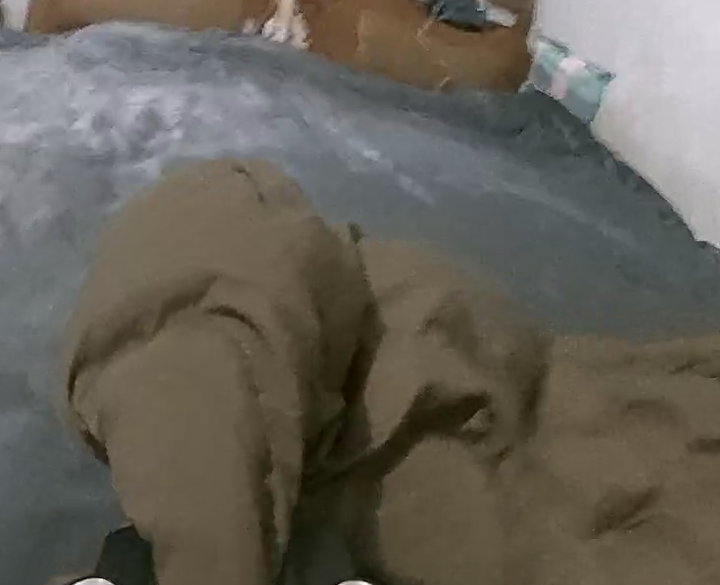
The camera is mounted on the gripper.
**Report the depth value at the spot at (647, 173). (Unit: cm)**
Looks like 146.7 centimetres.

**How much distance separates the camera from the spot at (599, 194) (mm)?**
Looks like 1392 millimetres.

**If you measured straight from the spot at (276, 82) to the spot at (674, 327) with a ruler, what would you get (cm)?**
~111.2 centimetres

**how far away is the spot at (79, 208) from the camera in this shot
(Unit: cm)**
Its depth is about 61.2 centimetres.

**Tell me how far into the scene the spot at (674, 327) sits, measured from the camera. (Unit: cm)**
It's roughly 83.2 centimetres from the lens.

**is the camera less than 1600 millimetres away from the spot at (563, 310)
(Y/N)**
Y

